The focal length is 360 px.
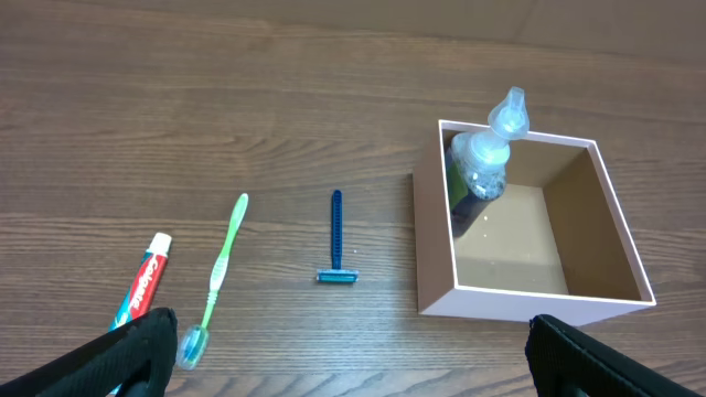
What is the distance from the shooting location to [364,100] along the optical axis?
52.8 centimetres

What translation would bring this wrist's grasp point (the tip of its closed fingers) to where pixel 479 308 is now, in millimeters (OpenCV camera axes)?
(122, 71, 251)

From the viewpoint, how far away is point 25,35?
1.649 ft

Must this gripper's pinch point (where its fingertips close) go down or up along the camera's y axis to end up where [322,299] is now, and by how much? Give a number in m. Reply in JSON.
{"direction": "down", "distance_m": 0.071}

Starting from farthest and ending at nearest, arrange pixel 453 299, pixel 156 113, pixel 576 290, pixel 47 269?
pixel 156 113
pixel 576 290
pixel 47 269
pixel 453 299

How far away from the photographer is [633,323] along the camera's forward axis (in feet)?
1.34

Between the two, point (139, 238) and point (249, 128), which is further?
point (249, 128)

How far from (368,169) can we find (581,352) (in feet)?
1.32

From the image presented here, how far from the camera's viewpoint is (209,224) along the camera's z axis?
399 millimetres

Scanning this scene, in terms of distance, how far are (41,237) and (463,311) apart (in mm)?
440

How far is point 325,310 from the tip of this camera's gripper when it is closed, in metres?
0.29

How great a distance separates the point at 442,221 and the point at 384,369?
0.16 meters

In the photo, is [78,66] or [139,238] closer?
[139,238]

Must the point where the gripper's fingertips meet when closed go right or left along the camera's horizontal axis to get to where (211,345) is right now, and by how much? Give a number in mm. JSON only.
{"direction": "left", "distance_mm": 136}

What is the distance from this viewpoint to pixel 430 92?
0.56m

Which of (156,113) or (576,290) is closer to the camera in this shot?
(576,290)

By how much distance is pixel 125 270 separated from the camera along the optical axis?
14.23 inches

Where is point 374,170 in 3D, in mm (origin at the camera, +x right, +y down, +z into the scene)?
(26, -38, 467)

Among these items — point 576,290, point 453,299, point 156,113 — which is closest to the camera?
point 453,299

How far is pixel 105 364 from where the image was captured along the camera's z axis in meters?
0.07

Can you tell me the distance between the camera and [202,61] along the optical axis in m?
0.53

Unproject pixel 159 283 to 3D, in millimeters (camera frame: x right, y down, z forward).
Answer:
(-198, 85, 360)

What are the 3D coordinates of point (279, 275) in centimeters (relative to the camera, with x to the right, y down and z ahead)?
(-8.0, 8.0, 38.2)

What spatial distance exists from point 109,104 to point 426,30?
502 millimetres

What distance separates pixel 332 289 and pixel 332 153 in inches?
7.07

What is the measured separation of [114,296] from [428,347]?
0.32 m

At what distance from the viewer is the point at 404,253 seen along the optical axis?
415 millimetres
